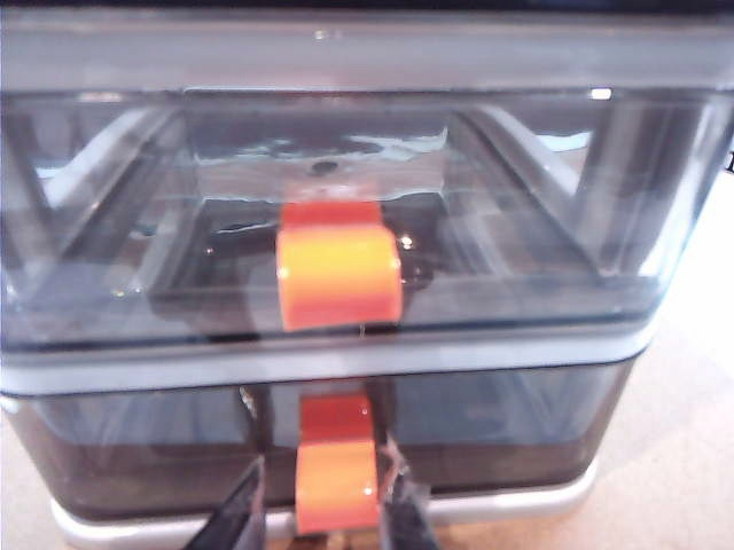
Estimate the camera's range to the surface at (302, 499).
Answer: 9.5 centimeters
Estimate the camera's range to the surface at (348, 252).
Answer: 7.7 centimeters
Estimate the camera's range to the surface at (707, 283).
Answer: 38.3 centimeters
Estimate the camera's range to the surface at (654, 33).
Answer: 8.2 centimeters
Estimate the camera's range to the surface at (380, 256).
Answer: 7.7 centimeters
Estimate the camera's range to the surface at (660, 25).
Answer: 8.2 centimeters
